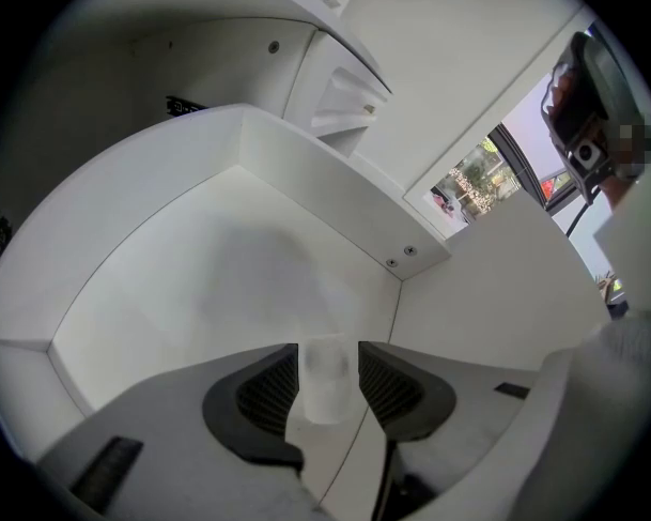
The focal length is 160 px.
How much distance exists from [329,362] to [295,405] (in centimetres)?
4.6

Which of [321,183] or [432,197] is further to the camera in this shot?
[432,197]

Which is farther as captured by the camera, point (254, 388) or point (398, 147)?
point (398, 147)

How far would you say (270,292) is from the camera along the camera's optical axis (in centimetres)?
13.1

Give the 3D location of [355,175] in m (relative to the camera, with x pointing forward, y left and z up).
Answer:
(0.136, -0.027, 0.077)

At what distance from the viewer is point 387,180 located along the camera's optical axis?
2.599 feet

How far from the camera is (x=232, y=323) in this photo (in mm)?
109

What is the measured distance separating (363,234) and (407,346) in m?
0.123

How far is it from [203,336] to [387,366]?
122 millimetres

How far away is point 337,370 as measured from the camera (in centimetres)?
12.5

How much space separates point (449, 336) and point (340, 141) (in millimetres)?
550

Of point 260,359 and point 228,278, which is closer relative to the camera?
point 260,359

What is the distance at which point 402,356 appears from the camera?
0.065 m

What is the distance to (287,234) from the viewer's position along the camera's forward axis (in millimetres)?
160

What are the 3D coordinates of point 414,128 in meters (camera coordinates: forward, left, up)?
(0.582, -0.421, 0.630)

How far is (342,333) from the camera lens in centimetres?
14.1

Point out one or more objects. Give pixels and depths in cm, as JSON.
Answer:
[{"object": "open white desk drawer", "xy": [188, 275], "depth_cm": 10.7}, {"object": "small white cylinder", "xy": [328, 380], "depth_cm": 11.9}]

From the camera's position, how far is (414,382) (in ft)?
0.148
